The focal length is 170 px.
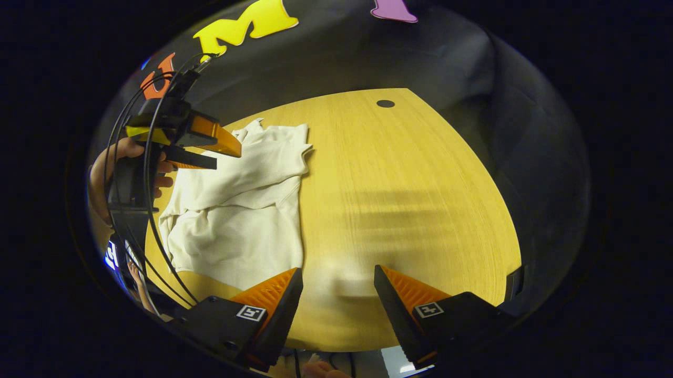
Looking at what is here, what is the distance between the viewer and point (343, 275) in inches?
8.52

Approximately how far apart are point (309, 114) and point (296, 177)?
0.283 meters

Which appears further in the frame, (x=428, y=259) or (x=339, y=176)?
(x=339, y=176)

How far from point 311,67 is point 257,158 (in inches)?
15.39

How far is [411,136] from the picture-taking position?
1.127 feet

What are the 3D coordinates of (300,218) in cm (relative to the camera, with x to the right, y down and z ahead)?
(-6.4, 5.0, 27.9)

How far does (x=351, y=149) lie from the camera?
347 millimetres

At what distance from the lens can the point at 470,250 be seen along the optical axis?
19.3 cm

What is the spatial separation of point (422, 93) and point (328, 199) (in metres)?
0.615

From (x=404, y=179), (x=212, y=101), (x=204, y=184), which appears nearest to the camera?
(x=404, y=179)

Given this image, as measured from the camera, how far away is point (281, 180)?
314mm

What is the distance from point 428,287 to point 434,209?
7.27 inches

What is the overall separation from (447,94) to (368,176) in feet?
1.986

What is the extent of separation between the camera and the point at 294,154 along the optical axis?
35.0 centimetres

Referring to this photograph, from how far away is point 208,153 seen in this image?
1.443ft

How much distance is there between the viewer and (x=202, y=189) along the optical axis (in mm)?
351

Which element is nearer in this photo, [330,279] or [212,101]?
[330,279]

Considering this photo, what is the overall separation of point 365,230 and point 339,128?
289mm

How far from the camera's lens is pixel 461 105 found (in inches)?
19.61

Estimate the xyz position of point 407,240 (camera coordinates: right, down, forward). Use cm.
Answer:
(10.4, 8.1, 22.8)

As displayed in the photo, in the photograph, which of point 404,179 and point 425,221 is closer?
point 425,221

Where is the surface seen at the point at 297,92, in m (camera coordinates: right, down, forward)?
(-0.147, -0.414, 0.497)

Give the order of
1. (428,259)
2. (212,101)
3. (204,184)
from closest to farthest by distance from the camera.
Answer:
1. (428,259)
2. (204,184)
3. (212,101)
